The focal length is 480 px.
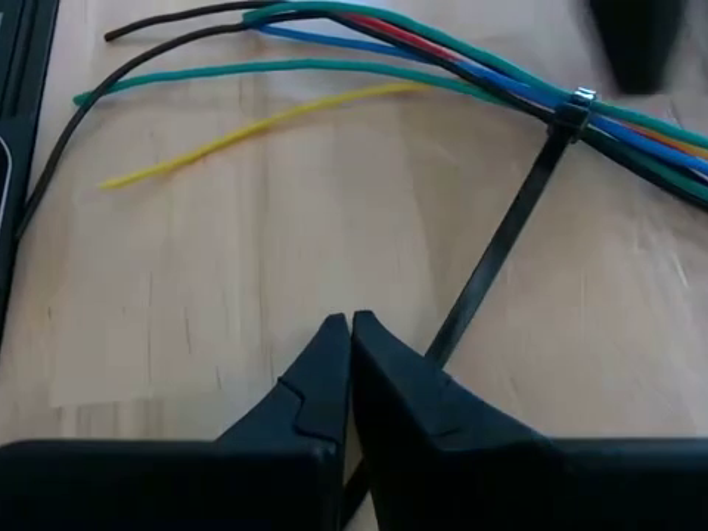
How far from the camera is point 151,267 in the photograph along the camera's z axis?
0.124 meters

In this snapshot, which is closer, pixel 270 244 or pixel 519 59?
pixel 270 244

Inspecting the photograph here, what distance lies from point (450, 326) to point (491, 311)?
12 millimetres

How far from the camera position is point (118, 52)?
154mm

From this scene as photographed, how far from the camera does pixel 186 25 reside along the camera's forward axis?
159 mm

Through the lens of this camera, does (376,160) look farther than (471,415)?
Yes

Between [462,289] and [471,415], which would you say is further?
[462,289]

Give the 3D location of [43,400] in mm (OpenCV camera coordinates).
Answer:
(-75, 33, 110)

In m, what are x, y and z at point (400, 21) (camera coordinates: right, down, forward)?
(0.014, -0.073, 0.144)

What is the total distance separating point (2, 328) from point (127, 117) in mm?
72

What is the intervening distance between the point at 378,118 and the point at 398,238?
0.129ft

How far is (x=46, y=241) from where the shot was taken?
0.127 meters

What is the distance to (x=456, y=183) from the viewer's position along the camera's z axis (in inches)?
5.17

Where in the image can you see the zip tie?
(494, 242)

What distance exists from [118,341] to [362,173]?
7.8 cm

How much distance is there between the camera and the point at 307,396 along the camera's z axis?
0.069 metres

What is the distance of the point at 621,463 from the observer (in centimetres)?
3.7

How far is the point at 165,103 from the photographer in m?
0.147
